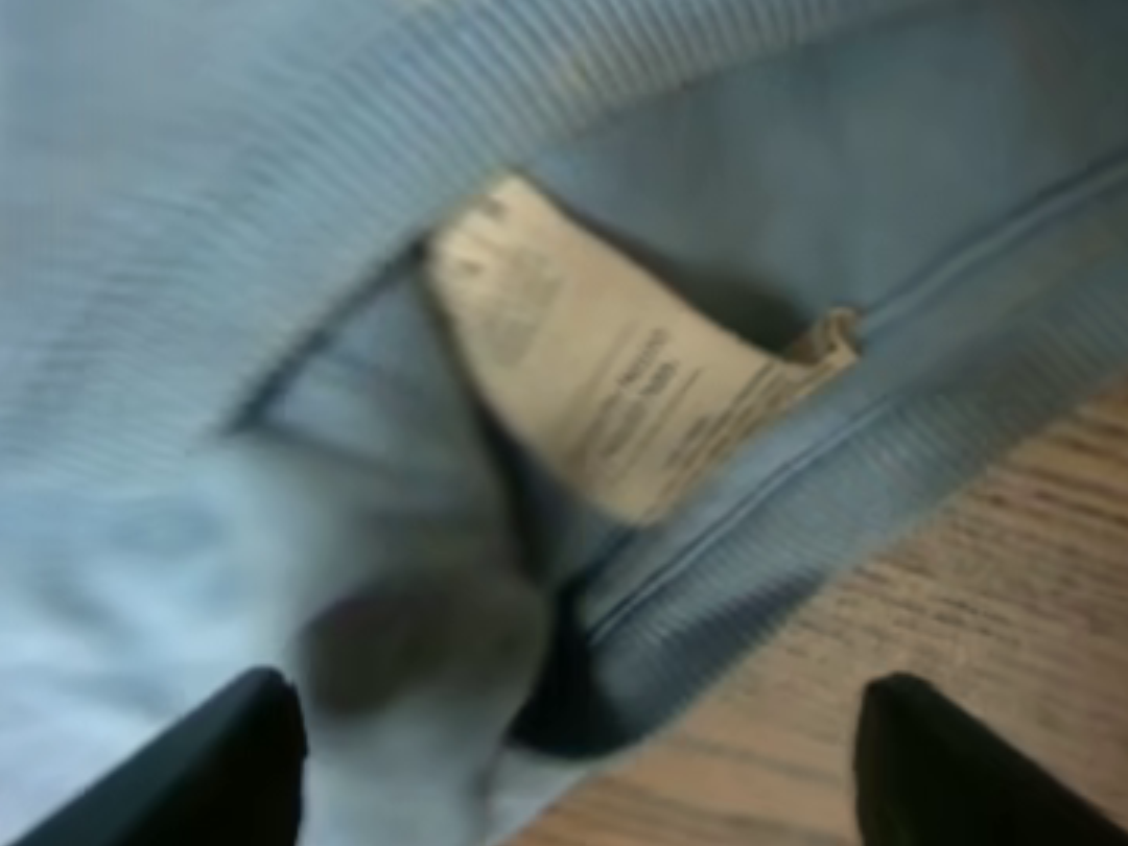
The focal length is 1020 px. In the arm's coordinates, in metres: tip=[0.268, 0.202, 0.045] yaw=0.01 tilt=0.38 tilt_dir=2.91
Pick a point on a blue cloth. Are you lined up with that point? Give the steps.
Blue cloth: pixel (985, 64)
Where the gripper would land: (677, 551)
Gap right in the picture ~ 0.029 m
Gap up in the picture ~ 0.058 m
Picture right, in the arm's axes = (cos(yaw), sin(yaw)) = (cos(0.01), sin(0.01)) = (1.000, 0.010)
Picture up, in the arm's axes = (-sin(yaw), cos(yaw)) = (-0.010, 1.000)
Move = gap right * picture right + gap up * picture up = 0.029 * (1.000, 0.010) + 0.058 * (-0.010, 1.000) = (0.028, 0.058) m
New position = tip + move = (0.268, 0.202) + (0.028, 0.058) = (0.296, 0.260) m
Distance to move = sqrt(0.028**2 + 0.058**2) = 0.064 m
Lined up (within 0.02 m)? 0.064 >= 0.02, so no
